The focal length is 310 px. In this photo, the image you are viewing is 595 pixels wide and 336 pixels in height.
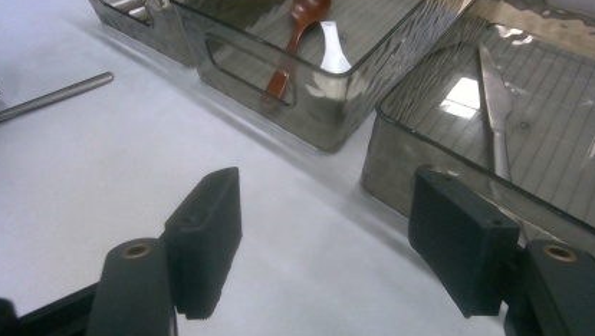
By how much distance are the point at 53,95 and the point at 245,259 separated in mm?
234

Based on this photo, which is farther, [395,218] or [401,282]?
[395,218]

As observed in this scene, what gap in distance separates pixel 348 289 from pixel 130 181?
0.172 m

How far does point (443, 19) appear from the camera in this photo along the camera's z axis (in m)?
0.291

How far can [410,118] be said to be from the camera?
0.798 ft

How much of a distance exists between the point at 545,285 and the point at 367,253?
0.475 ft

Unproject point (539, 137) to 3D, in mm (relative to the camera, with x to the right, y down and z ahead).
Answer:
(188, -24, 241)

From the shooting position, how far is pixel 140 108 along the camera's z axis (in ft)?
0.888

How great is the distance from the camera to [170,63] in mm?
302

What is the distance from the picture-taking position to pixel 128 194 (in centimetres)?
22.3

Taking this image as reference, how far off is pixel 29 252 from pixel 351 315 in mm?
208

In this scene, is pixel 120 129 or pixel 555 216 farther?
pixel 120 129

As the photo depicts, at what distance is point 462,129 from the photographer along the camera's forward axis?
24.6cm

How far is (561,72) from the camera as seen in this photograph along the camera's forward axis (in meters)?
0.281

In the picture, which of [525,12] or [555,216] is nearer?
[555,216]

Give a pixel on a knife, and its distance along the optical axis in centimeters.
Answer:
(497, 112), 24.8 centimeters

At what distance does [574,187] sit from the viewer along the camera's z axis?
21.7 cm

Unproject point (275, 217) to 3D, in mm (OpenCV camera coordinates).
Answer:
(-15, 34, 211)
